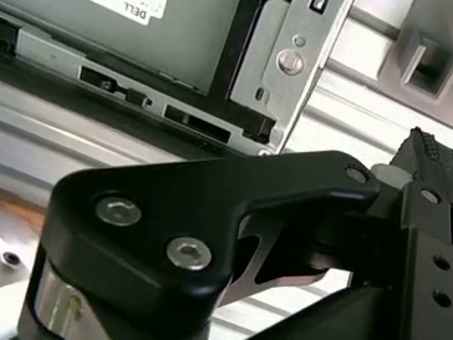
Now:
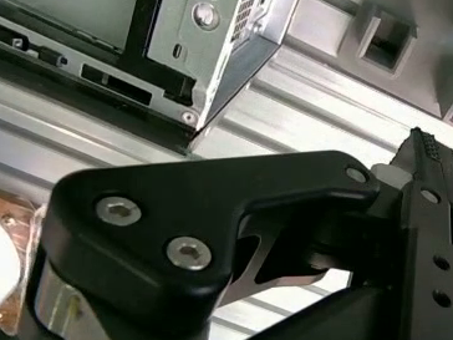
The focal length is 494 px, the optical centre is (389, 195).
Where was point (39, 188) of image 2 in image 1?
hidden
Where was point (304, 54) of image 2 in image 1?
[346, 77]
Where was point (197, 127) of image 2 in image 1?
hidden
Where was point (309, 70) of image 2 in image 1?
[349, 92]
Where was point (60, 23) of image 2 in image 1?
[144, 65]
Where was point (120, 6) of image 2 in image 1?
[203, 50]
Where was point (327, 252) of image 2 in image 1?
on the gripper
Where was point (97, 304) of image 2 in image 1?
on the gripper
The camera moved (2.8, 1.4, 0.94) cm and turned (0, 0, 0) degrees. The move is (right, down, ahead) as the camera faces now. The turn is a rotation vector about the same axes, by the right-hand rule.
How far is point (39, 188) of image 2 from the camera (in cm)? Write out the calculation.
Same point in image 1: hidden, so can't triangulate
Estimated depth ≈ 40.6 cm
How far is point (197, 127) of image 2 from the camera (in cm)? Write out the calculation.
Same point in image 1: hidden, so can't triangulate
Estimated depth ≈ 19.9 cm
